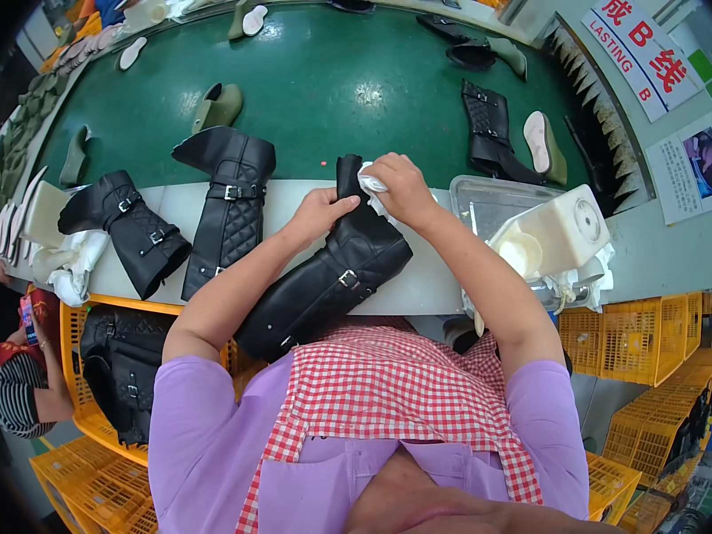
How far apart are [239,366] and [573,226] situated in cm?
76.3

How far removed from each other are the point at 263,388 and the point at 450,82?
34.01 inches

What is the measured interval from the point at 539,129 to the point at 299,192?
0.68 metres

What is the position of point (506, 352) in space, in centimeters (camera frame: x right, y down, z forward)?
(19.9, 11.5, 31.3)

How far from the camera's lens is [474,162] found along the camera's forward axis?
1.934 feet

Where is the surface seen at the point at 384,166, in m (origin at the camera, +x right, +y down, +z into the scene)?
(0.038, -0.140, 0.364)

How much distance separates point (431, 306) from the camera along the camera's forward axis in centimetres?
49.0

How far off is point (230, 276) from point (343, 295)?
178 mm

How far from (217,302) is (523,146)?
32.99 inches

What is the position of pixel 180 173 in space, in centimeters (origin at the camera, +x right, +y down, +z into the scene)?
(-42.4, -22.2, 53.1)

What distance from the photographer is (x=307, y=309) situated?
409 mm

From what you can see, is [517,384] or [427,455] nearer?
[427,455]

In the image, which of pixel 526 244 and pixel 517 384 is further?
pixel 526 244

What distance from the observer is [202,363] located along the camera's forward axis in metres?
0.25

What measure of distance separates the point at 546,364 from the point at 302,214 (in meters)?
0.37

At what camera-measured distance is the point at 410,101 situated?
0.61 metres

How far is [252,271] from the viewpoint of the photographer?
34.1 cm

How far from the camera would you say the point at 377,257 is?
1.338 ft

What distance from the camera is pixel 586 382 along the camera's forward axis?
1360mm

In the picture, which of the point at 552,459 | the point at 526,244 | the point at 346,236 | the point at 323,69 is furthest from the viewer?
the point at 323,69

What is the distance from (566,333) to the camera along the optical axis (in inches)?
50.79

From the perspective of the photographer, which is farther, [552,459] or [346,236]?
[346,236]

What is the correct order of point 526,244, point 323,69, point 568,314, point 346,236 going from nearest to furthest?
1. point 346,236
2. point 526,244
3. point 323,69
4. point 568,314
